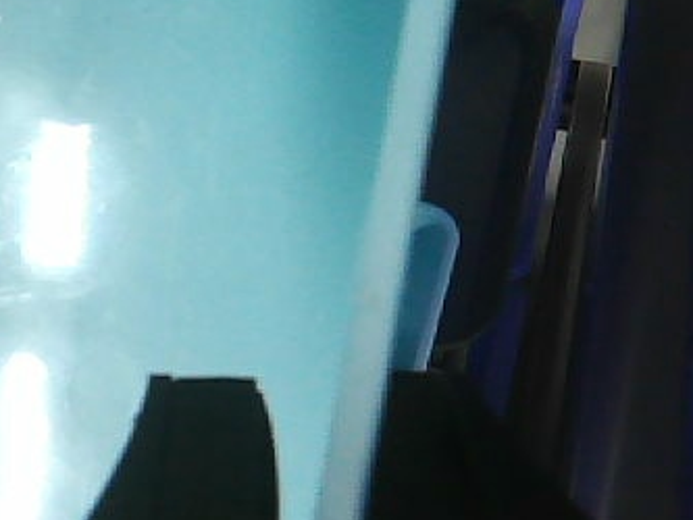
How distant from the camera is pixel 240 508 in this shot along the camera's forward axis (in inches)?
3.50

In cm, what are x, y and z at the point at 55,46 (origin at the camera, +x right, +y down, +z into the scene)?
(-6.2, -4.5, 21.3)

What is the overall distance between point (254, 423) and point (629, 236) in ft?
1.10

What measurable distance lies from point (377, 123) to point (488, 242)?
25.6 cm

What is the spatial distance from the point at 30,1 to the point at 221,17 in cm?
4.1

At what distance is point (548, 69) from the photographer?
50.9 centimetres

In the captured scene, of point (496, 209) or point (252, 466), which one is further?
point (496, 209)

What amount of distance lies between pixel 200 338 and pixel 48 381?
3.1cm

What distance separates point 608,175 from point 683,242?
4.1 centimetres

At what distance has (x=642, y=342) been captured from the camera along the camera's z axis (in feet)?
1.28

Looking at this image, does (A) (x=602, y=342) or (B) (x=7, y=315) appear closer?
(B) (x=7, y=315)

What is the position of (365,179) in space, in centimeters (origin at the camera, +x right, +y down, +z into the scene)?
(0.4, -1.7, 21.4)

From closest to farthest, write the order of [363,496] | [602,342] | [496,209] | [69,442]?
[363,496] < [69,442] < [602,342] < [496,209]

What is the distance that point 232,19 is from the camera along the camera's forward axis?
0.22 metres

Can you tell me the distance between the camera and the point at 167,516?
3.42 inches

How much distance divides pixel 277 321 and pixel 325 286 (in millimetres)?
12

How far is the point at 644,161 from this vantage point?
429mm

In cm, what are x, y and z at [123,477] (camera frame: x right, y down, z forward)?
(-1.9, 1.9, 9.1)

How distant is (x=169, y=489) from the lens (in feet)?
0.29

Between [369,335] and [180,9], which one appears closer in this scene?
[369,335]

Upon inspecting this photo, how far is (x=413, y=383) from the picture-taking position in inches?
4.19

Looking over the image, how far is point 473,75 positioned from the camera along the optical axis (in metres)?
0.51

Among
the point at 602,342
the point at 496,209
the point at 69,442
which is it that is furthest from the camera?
the point at 496,209
